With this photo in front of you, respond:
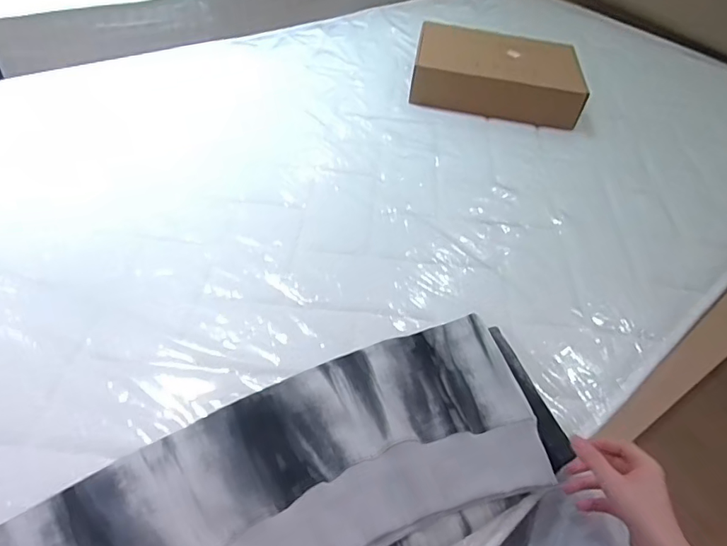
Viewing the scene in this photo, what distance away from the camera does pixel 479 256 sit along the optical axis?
2.463 feet

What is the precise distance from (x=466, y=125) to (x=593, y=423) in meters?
0.69

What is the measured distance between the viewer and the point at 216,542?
1.391 feet

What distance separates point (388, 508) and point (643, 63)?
4.472 ft

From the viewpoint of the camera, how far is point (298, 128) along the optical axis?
3.241 feet

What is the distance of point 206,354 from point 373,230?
32.4 cm

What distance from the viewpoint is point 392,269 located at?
2.407 ft

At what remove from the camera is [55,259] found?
666 mm

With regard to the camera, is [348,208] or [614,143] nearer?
[348,208]

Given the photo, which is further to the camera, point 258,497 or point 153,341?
point 153,341

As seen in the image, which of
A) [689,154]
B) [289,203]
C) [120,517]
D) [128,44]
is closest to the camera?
[120,517]

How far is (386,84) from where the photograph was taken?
1150 millimetres

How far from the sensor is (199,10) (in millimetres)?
1578

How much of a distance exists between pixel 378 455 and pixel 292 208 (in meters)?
0.44

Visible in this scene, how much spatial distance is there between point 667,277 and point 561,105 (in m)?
0.46

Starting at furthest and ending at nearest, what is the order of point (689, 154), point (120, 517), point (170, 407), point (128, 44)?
1. point (128, 44)
2. point (689, 154)
3. point (170, 407)
4. point (120, 517)

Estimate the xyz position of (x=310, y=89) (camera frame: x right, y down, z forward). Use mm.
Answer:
(-119, -410, 1107)

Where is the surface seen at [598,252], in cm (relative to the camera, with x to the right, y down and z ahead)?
(37.9, -3.2, 79.9)

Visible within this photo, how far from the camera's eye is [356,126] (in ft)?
3.28

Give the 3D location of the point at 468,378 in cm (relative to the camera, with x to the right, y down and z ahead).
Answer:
(12.6, 12.6, 59.5)

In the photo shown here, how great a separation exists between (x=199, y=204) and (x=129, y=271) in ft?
0.53

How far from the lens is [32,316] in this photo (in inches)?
23.71

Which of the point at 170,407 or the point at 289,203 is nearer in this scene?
the point at 170,407
